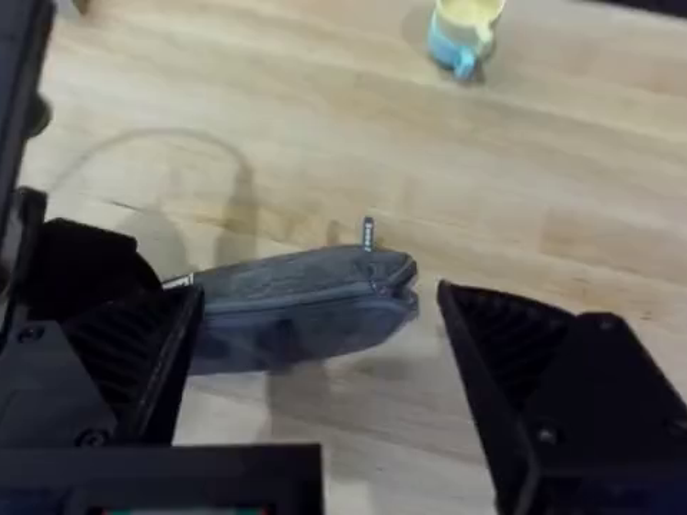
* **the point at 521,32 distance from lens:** 52.0 centimeters
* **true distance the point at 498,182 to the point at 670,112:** 18.2 centimeters
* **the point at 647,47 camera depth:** 52.3 centimeters
